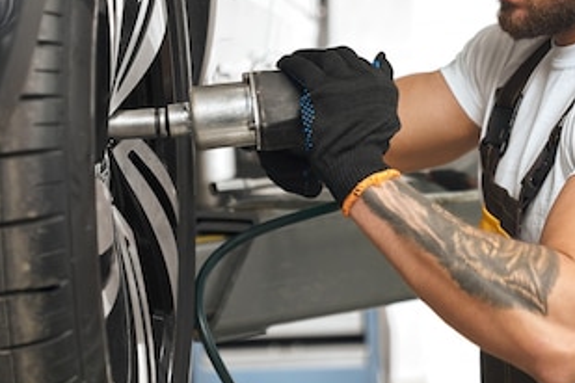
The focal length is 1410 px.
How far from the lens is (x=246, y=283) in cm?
181

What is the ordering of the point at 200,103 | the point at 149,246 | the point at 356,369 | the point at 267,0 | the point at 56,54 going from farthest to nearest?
the point at 356,369
the point at 267,0
the point at 149,246
the point at 200,103
the point at 56,54

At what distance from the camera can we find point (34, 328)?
1.08 metres

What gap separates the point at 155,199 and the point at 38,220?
0.57 meters

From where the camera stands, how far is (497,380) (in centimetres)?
171

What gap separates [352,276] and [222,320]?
0.20 meters

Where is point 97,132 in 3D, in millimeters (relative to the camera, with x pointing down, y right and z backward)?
(-54, -173, -1294)

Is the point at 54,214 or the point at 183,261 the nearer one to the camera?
the point at 54,214

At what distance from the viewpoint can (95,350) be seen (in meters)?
1.15

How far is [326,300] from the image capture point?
189 centimetres

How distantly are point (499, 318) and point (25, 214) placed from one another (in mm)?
513

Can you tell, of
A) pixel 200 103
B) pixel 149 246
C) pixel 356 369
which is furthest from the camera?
pixel 356 369

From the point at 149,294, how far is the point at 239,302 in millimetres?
202

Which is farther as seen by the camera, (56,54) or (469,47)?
(469,47)

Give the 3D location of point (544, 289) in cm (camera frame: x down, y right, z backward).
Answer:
(9, 24, -135)

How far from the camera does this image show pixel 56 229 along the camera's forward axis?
1064 millimetres

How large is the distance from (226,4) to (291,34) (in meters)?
0.80

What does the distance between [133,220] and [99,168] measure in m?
0.23

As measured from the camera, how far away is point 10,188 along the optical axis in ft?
3.40

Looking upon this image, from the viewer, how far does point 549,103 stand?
161 cm

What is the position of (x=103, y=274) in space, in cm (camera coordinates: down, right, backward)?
(8, -18, -136)

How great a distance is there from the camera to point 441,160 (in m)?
1.95

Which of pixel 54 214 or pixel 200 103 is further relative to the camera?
pixel 200 103
